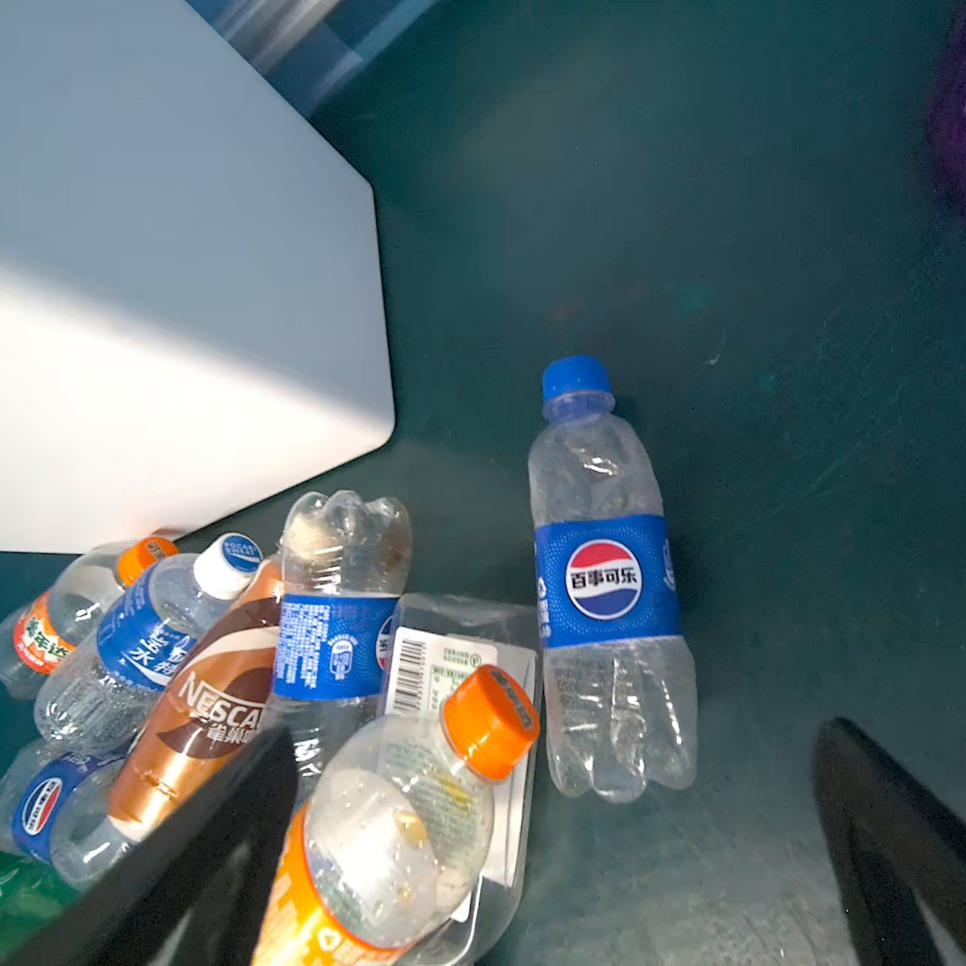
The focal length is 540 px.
Input: Which way should the gripper move sideways to back away from the orange-capped bottle at x=398, y=828, right or left, from the camera's view?
Output: right
Input: If the Pepsi bottle at x=605, y=587 were pushed directly away from the orange-capped bottle at x=398, y=828, would it move to the right or left in the image?
Output: right
